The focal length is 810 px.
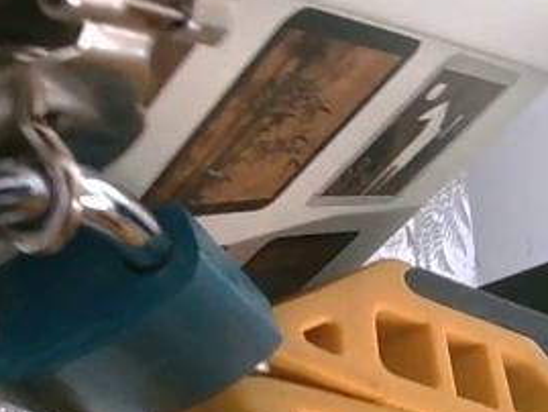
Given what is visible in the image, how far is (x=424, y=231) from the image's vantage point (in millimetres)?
552

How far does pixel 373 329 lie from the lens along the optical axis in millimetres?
112

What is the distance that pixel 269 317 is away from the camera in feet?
0.29

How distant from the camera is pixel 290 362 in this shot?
98mm

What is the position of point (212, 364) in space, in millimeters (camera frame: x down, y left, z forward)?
(16, 6, 82)

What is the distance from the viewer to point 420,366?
0.12 m

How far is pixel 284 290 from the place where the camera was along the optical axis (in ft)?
0.45

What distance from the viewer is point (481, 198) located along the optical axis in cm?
74.4

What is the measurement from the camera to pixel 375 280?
0.386ft

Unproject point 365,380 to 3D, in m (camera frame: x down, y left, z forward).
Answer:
(0.022, -0.011, 0.104)

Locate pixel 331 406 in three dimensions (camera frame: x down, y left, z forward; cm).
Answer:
(2.4, -0.6, 9.9)

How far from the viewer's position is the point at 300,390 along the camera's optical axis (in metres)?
0.10
